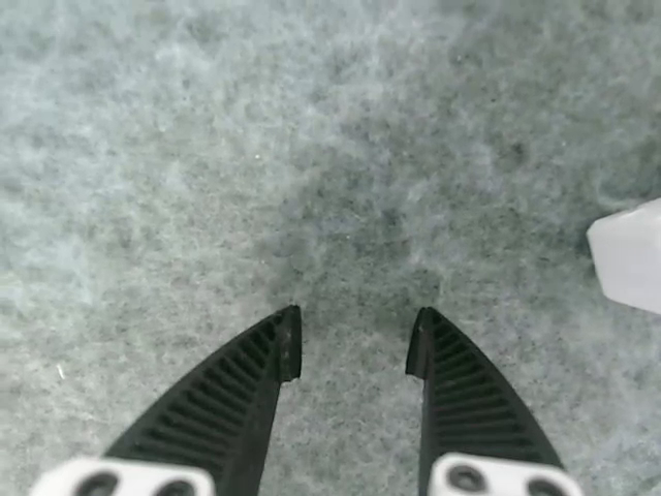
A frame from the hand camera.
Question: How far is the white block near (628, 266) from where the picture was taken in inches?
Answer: 4.2 in.

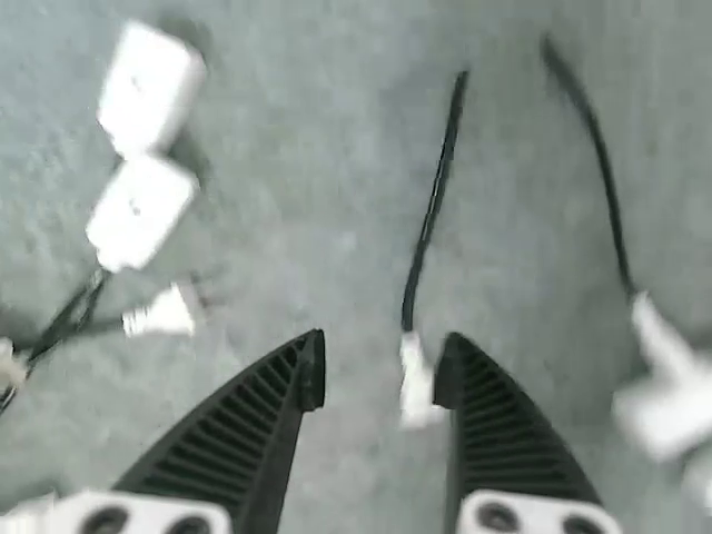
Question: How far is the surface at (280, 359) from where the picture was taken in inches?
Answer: 4.5 in.

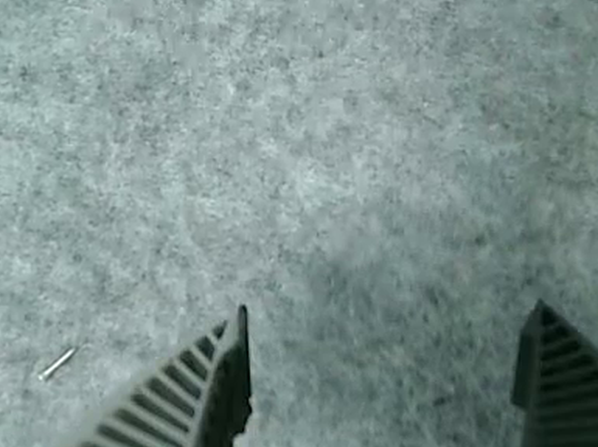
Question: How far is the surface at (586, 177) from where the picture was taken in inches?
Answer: 5.9 in.

